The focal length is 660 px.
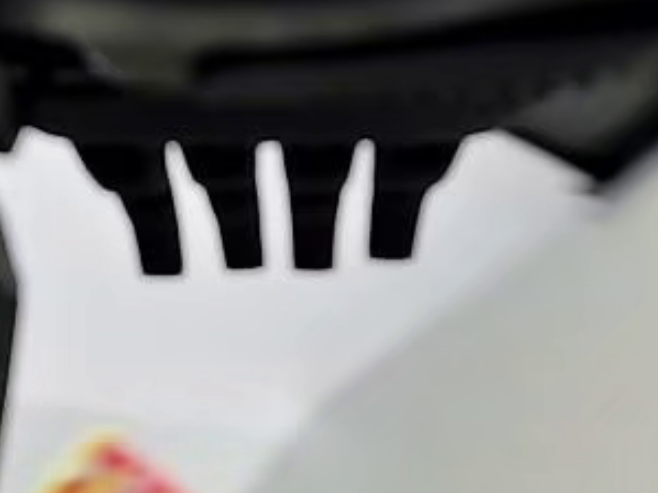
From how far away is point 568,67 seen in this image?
0.067 meters

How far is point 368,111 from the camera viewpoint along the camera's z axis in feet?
0.247

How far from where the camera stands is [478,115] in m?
0.078

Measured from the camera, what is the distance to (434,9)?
2.29 inches

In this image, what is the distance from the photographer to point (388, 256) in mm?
162

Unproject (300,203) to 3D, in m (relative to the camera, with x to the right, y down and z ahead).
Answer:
(-0.006, -0.009, 0.140)

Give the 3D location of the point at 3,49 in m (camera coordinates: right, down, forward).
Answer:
(-0.030, -0.018, 0.060)

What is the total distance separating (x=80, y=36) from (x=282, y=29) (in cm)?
1.8

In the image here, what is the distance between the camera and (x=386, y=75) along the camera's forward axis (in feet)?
0.218

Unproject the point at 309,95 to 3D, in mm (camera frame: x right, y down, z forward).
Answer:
(-2, -16, 70)

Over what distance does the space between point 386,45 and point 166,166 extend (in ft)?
0.214

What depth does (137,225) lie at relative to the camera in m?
0.128

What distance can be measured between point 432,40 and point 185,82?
2.4 centimetres

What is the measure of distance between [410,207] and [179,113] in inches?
3.01

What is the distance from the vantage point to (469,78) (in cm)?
6.8

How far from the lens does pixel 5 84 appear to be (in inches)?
2.50
